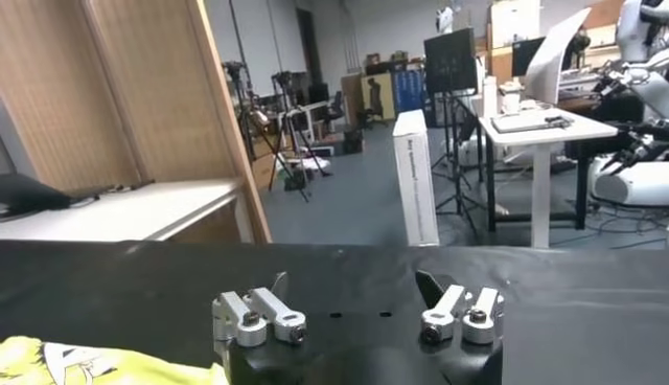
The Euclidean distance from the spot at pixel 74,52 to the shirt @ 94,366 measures 216 cm.
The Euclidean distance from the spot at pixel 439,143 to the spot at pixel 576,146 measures 186 cm.
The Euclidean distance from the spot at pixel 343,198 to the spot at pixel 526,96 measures 180 cm.
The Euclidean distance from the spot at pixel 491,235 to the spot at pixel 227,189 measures 163 cm.
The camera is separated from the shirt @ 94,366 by 44 cm.
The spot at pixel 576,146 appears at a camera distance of 333 cm.
